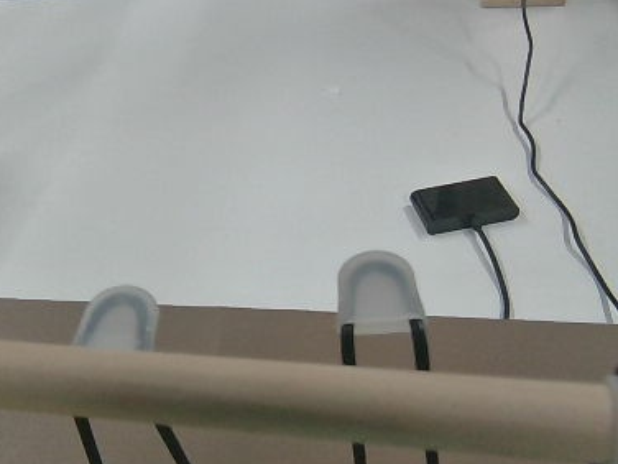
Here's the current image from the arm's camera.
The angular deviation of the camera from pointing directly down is 51°.
